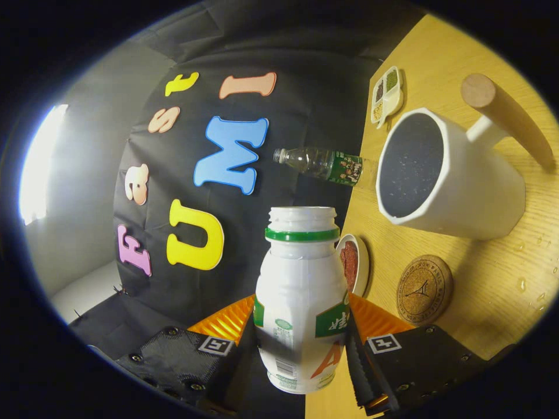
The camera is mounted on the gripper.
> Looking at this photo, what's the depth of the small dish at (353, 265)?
~276 mm.
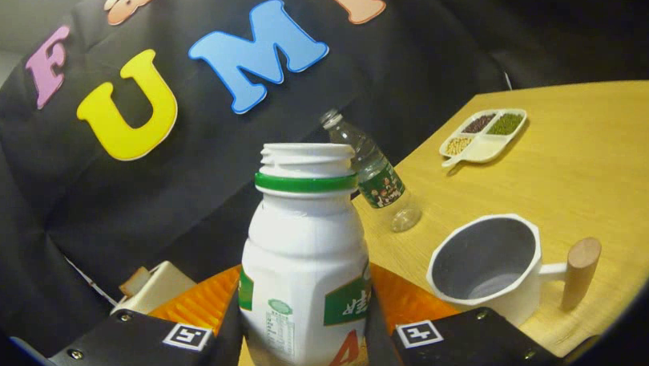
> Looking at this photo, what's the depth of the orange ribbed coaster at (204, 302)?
~95 mm.
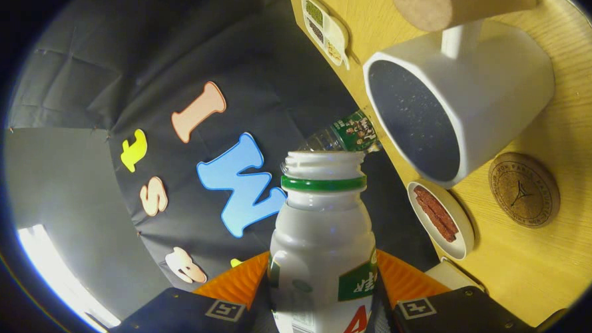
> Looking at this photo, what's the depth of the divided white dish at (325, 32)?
~328 mm.
